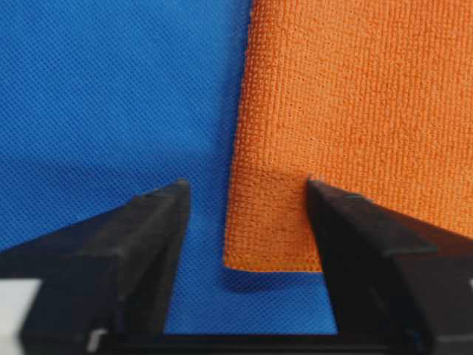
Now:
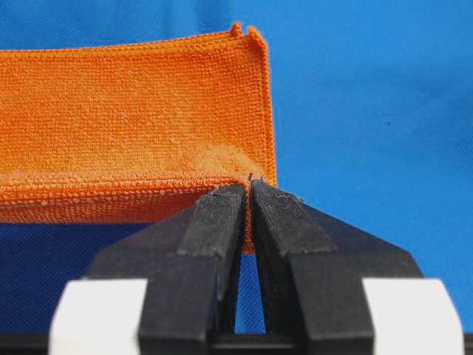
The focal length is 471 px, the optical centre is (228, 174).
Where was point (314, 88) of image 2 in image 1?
out of view
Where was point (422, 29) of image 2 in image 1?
out of view
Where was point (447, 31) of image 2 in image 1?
out of view
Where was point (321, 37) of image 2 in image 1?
out of view
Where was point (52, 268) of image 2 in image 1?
out of view
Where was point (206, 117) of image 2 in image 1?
out of view
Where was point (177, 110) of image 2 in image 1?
out of view
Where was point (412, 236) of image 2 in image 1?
out of view
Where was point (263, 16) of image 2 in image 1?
out of view
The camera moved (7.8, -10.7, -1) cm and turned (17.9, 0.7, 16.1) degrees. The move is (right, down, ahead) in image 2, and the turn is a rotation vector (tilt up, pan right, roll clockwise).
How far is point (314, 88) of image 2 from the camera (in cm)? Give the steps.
Match in image 1: out of view, so can't triangulate
Depth: about 25.1 cm
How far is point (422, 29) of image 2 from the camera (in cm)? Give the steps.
Match in image 1: out of view, so can't triangulate
Depth: about 26.7 cm
